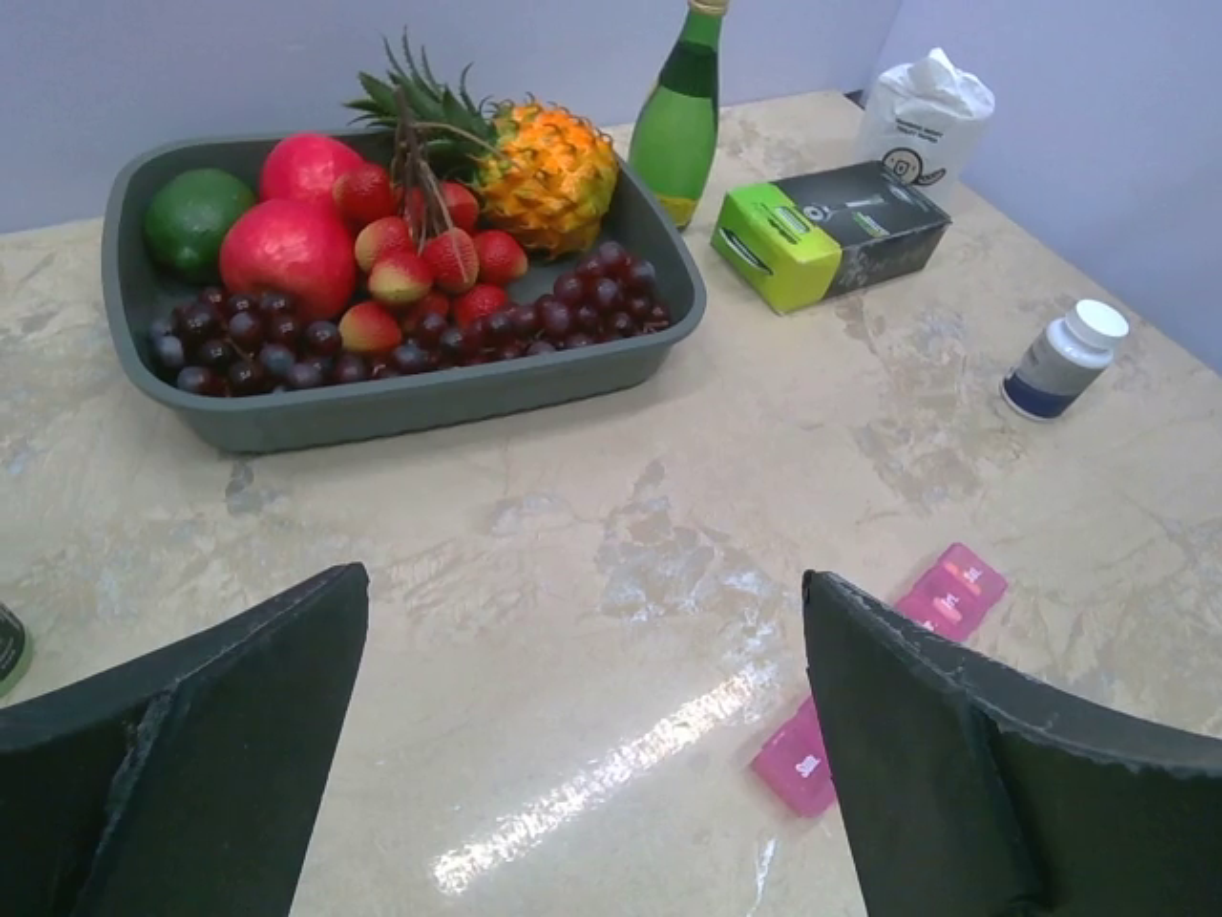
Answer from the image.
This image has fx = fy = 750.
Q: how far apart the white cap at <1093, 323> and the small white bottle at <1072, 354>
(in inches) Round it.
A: Approx. 1 inch
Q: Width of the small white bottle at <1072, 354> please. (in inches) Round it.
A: Approx. 2 inches
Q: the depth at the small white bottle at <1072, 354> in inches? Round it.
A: Approx. 21 inches
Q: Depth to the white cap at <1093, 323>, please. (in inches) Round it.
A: Approx. 20 inches
